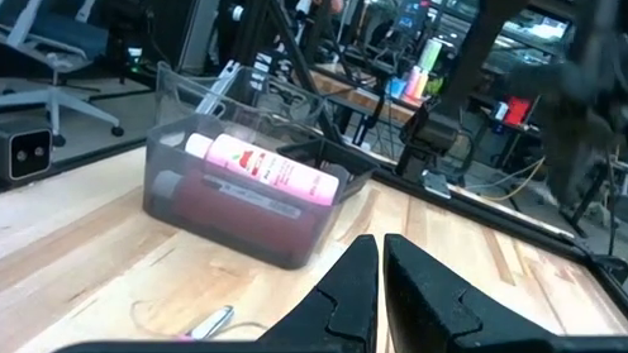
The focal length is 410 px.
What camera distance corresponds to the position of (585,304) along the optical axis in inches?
22.05

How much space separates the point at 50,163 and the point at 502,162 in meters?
3.720

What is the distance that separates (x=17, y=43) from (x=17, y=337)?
7.046 ft

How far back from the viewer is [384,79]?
6.054 feet

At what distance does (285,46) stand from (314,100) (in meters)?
0.109

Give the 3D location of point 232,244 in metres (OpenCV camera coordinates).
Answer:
(-0.080, 0.068, 0.413)

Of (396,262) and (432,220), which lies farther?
(432,220)

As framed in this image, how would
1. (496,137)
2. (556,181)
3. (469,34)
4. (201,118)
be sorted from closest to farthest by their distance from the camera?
(556,181), (201,118), (469,34), (496,137)

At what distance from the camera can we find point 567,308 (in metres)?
0.529

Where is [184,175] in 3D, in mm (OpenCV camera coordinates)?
(-124, -1, 407)

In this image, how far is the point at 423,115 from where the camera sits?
2.312ft

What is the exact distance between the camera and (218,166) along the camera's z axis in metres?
0.412

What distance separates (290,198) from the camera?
1.335 ft

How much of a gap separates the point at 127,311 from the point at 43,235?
107 mm

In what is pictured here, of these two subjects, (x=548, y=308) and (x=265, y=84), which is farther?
(x=265, y=84)

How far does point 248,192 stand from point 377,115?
1.434 metres

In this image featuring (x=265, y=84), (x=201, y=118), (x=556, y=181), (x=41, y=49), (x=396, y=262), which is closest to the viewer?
(x=396, y=262)

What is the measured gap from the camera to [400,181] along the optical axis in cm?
74.5

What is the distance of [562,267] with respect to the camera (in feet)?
2.163

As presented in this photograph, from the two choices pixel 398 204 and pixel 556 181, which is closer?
pixel 556 181

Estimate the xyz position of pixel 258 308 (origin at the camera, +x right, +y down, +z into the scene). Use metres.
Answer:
(-0.046, 0.112, 0.351)

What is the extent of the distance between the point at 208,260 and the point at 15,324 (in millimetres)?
149

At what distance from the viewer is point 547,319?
483 mm
